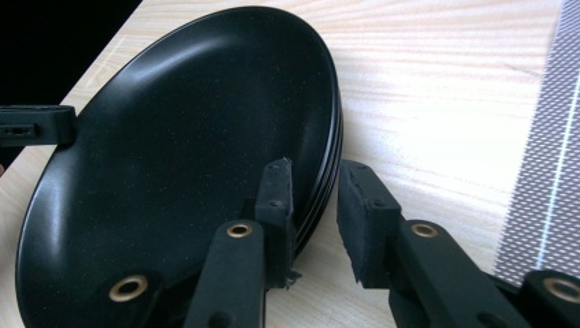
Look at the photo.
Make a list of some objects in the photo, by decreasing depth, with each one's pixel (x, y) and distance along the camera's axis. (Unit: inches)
black plate: [173, 149], 8.3 in
gray woven placemat: [542, 228], 4.6 in

